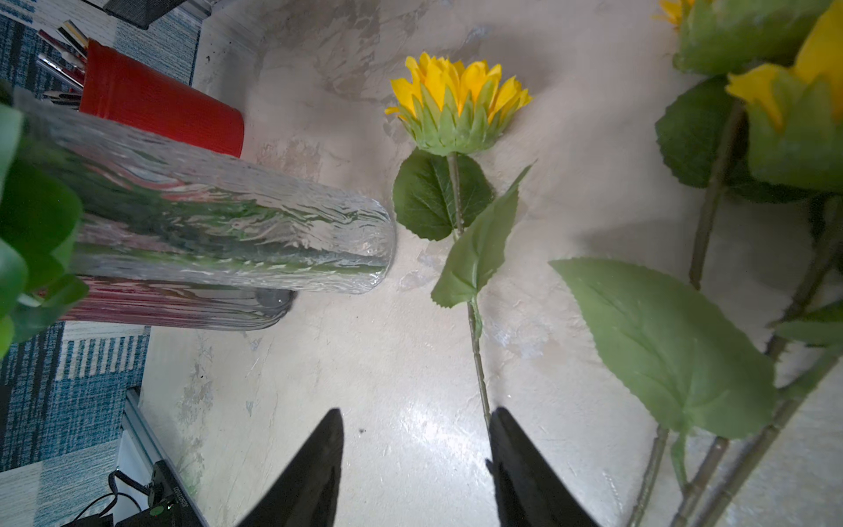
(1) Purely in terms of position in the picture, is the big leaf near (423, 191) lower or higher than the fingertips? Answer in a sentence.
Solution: In the picture, the big leaf near (423, 191) appears higher than the fingertips.
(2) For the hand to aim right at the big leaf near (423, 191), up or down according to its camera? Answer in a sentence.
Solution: In this camera frame, the fingers aim at the big leaf near (423, 191) once they move up.
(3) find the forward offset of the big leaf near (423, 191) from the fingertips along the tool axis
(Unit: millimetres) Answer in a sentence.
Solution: The big leaf near (423, 191) lies ahead of the gripper tips, along the gripper axis, by 138 millimetres.
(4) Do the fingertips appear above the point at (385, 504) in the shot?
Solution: Yes.
